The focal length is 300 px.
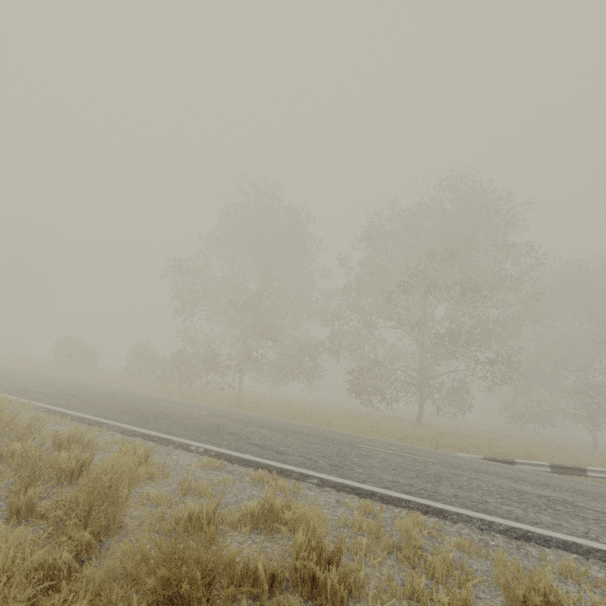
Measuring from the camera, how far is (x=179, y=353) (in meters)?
21.8

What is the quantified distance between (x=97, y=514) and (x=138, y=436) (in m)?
4.31

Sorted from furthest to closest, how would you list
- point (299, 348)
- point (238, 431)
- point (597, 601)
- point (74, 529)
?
point (299, 348)
point (238, 431)
point (597, 601)
point (74, 529)

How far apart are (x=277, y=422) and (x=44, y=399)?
7243 millimetres

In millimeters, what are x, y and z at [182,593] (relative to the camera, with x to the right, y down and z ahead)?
(-793, 1906, 1990)

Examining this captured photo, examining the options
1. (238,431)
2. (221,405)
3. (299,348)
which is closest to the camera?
(238,431)

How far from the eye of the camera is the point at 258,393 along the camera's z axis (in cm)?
3138

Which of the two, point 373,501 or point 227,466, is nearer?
point 373,501

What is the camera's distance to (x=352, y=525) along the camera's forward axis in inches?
157

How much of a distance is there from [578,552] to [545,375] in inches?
1085

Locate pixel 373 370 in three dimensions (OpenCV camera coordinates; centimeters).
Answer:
(491, 471, 2108)

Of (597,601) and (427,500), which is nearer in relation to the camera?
(597,601)

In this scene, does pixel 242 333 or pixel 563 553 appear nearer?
pixel 563 553

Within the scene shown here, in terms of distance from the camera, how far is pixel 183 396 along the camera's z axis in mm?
17922

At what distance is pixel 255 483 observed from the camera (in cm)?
505

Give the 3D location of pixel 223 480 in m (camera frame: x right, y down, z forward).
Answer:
(-1.26, 2.82, 4.81)

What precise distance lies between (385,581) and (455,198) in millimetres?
22122

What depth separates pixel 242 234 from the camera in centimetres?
2477

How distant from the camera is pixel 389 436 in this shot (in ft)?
46.8

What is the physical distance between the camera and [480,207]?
63.8ft

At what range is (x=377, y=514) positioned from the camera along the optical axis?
4.30 metres
